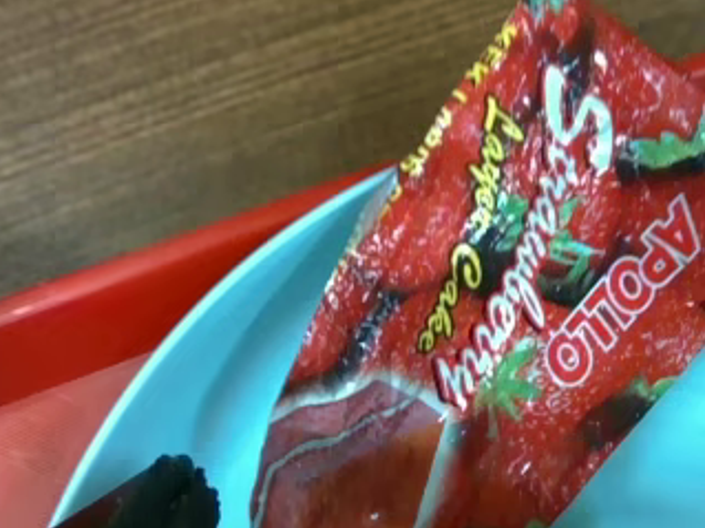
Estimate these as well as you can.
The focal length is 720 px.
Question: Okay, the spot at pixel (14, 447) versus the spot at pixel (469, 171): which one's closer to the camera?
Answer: spot at pixel (469, 171)

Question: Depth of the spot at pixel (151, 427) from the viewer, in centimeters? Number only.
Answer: 11

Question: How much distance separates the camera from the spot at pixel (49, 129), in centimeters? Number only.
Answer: 14

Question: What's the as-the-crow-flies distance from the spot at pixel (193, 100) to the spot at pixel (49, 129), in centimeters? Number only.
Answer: 3

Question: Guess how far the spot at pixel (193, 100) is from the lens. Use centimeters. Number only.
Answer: 14

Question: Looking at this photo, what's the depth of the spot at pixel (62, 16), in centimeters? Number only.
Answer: 15

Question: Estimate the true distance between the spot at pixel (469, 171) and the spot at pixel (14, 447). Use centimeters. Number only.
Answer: 9

